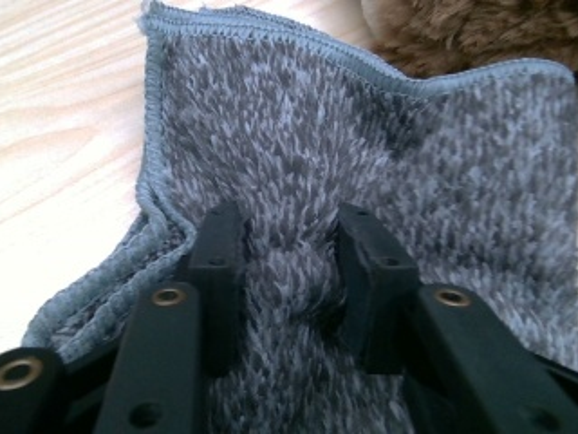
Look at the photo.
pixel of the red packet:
not in the image
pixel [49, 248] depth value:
4.5 inches
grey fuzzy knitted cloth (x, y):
[376, 152]
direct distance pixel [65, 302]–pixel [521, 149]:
4.6 inches
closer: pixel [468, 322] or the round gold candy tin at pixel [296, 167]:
no round gold candy tin visible
